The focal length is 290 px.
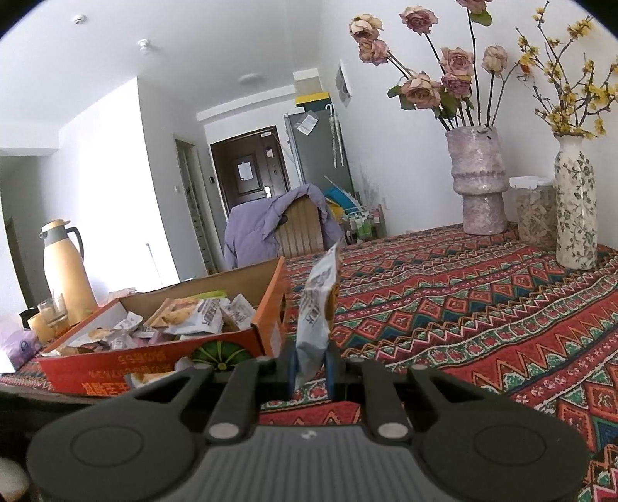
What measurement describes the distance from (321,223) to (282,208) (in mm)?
186

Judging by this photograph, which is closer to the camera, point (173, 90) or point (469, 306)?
point (469, 306)

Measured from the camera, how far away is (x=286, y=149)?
4.455m

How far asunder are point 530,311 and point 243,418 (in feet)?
1.019

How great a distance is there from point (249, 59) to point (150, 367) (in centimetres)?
366.9

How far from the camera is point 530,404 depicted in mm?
141

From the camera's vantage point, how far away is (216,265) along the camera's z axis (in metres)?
4.132

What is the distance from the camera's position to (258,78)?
3306 millimetres

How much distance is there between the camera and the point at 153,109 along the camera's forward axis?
8.327 feet

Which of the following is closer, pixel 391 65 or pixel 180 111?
pixel 391 65

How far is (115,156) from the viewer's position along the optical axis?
93.13 inches

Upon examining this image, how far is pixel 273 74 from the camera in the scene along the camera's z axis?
3.259 metres

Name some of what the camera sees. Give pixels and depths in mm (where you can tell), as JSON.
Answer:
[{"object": "clear jar", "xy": [534, 208]}, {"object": "tan jug", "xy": [65, 270], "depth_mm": 602}, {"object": "table", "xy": [482, 301], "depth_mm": 292}]

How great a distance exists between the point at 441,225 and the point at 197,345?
3.642ft

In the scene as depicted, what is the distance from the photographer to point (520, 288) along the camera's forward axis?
0.291 m

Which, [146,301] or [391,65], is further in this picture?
[391,65]

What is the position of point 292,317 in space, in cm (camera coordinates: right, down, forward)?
(-2.4, 5.1, 37.9)

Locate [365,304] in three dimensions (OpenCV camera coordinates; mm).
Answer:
(73, 33, 374)
